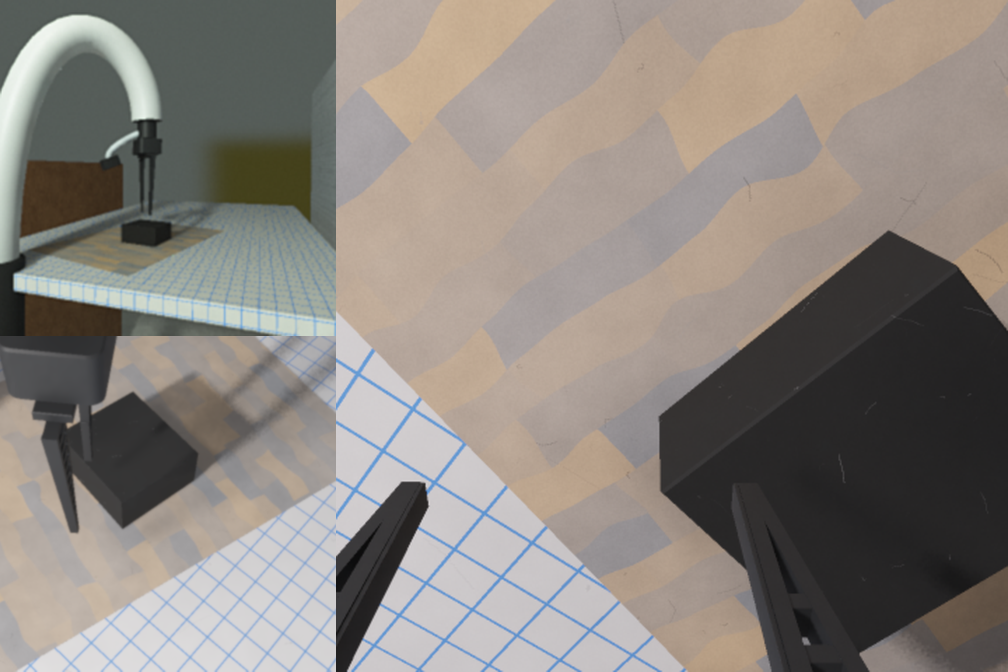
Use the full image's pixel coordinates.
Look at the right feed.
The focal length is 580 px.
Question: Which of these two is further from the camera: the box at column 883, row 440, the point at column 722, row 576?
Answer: the point at column 722, row 576

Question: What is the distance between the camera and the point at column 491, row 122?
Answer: about 16.8 centimeters

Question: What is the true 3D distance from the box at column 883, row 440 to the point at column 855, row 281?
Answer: about 4.5 centimeters

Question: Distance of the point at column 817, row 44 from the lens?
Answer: about 16.4 centimeters

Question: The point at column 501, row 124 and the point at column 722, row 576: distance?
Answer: about 18.2 centimeters

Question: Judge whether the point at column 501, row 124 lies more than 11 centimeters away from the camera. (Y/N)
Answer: Y

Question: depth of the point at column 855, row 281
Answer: about 17.3 centimeters

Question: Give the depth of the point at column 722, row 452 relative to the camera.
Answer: about 15.8 centimeters

